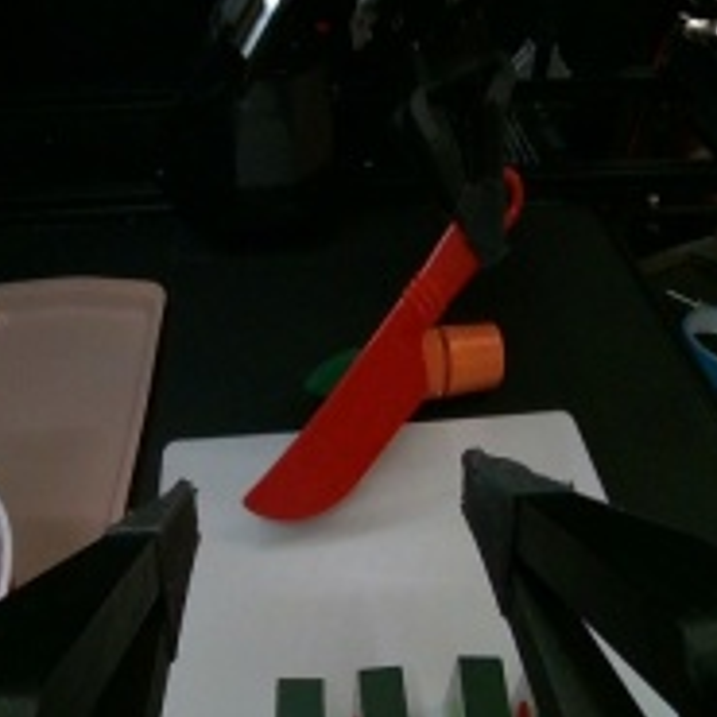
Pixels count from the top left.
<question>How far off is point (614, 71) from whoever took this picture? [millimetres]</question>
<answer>657 millimetres</answer>
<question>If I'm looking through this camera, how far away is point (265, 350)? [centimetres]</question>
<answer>41.5 centimetres</answer>
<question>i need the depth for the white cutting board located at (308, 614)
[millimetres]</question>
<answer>299 millimetres</answer>
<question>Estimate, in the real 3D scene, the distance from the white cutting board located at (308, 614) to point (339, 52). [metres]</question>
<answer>0.364 metres</answer>
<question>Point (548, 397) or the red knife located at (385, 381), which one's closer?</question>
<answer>the red knife located at (385, 381)</answer>
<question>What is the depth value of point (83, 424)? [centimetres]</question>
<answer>36.7 centimetres</answer>
